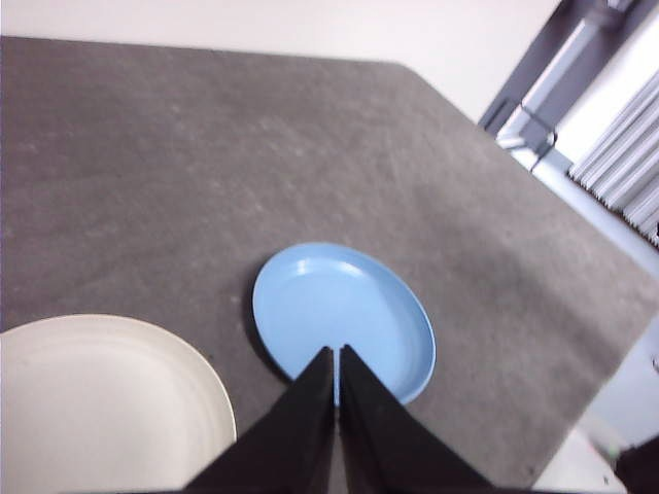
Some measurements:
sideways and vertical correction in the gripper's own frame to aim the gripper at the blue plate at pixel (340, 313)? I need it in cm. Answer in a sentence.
You'd move 0.2 centimetres right and 17.3 centimetres down.
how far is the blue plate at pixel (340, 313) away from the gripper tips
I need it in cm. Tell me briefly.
approx 38.5 centimetres
